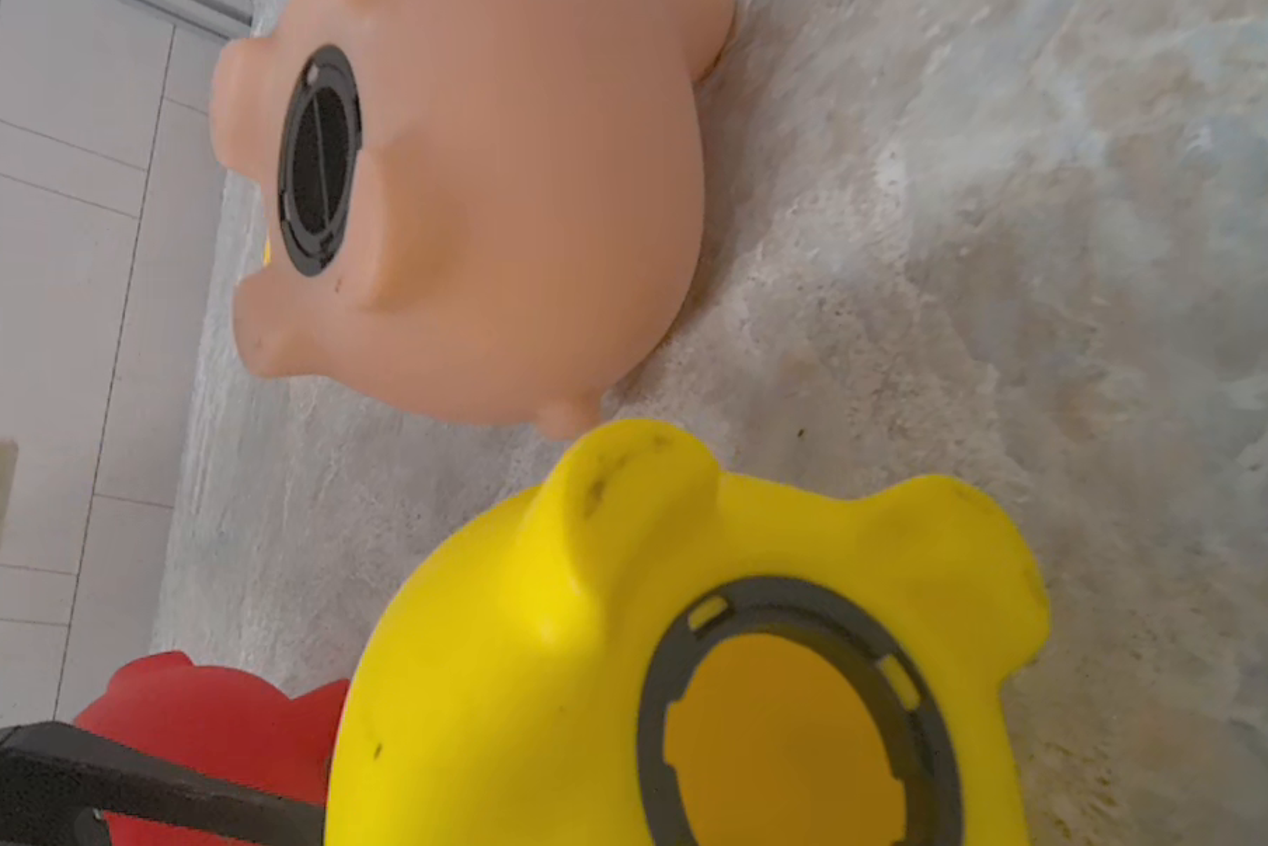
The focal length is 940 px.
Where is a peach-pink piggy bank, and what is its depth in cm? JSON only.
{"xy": [460, 111], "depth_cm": 17.9}
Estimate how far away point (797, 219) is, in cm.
21.5
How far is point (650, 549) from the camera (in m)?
0.12
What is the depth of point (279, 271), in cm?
22.0
